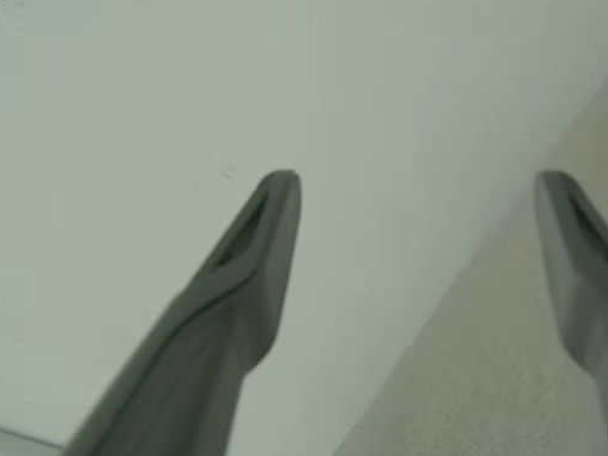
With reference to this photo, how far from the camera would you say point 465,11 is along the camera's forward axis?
0.54 meters

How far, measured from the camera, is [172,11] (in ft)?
2.00

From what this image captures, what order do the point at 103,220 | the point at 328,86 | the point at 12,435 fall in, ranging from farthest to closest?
the point at 12,435, the point at 103,220, the point at 328,86

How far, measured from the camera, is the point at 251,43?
611mm

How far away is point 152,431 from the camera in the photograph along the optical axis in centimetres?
6.9

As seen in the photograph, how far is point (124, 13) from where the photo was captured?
0.62 meters

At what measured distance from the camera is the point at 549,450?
284mm

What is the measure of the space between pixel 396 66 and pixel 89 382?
71.0 centimetres

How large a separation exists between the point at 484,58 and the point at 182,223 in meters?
0.42

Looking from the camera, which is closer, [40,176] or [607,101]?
[607,101]

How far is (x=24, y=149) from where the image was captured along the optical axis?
758mm

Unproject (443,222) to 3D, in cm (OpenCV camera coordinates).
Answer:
(16.4, -0.6, 69.0)

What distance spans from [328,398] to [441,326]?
1.517 ft

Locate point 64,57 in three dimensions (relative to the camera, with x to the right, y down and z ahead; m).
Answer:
(-0.256, -0.186, 0.672)

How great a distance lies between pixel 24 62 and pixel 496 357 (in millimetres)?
589

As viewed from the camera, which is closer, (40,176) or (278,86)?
(278,86)

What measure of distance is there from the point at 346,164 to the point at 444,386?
304 mm

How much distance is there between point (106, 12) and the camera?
2.064ft

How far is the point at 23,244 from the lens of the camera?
853 mm

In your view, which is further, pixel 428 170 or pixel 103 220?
pixel 103 220

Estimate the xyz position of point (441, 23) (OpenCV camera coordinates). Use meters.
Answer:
(0.133, -0.201, 0.551)

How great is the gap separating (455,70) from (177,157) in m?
0.34

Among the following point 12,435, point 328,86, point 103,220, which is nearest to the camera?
point 328,86
